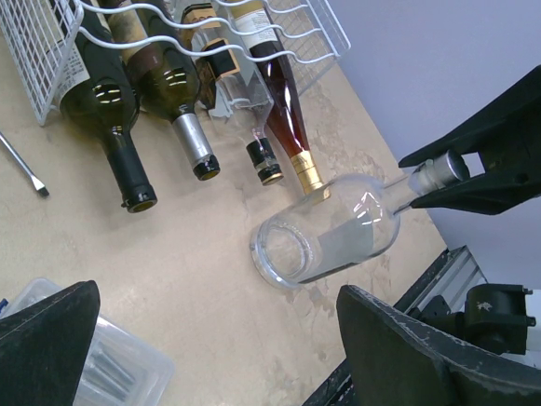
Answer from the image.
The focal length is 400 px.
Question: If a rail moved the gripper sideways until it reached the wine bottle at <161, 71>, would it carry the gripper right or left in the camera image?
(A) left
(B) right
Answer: A

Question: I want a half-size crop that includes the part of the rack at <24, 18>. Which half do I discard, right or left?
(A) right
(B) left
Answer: A

